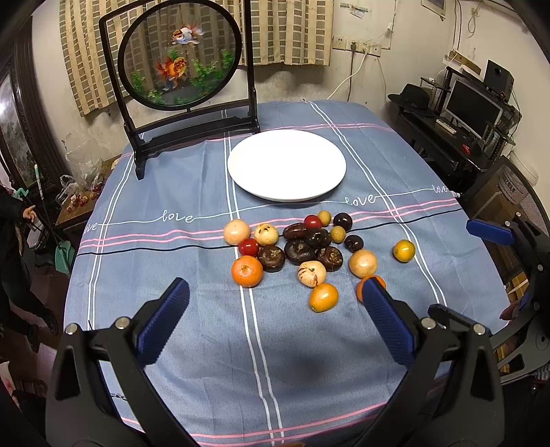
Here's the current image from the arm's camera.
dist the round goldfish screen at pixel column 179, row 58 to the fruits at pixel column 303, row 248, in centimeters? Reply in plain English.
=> In the real scene, the round goldfish screen at pixel column 179, row 58 and the fruits at pixel column 303, row 248 are separated by 50 centimeters, point to point.
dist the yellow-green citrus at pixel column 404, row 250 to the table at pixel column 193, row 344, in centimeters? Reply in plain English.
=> In the real scene, the yellow-green citrus at pixel column 404, row 250 and the table at pixel column 193, row 344 are separated by 36 centimeters, point to point.
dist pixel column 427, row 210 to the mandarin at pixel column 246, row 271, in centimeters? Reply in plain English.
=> In the real scene, pixel column 427, row 210 and the mandarin at pixel column 246, row 271 are separated by 39 centimeters, point to point.
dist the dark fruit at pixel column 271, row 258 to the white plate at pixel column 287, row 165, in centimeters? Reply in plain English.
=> In the real scene, the dark fruit at pixel column 271, row 258 and the white plate at pixel column 287, row 165 are separated by 24 centimeters, point to point.
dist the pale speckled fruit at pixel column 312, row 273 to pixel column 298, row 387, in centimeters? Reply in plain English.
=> In the real scene, the pale speckled fruit at pixel column 312, row 273 and pixel column 298, row 387 are separated by 16 centimeters, point to point.
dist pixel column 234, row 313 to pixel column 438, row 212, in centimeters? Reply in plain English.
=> In the real scene, pixel column 234, row 313 and pixel column 438, row 212 are separated by 46 centimeters, point to point.
